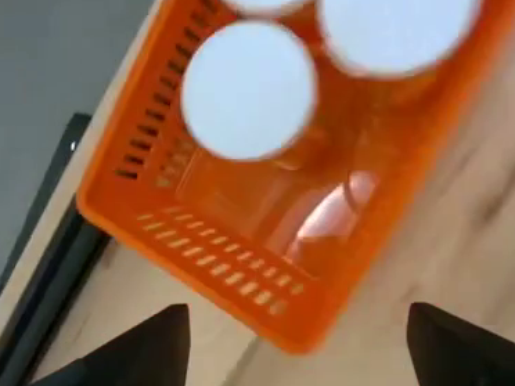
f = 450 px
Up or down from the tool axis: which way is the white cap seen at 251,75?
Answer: Move the gripper up.
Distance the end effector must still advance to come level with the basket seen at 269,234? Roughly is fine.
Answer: About 10 cm along the axis.
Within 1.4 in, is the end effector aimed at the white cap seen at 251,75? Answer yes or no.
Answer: no
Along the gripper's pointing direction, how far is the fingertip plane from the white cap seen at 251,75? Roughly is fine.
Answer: 6 cm or so.
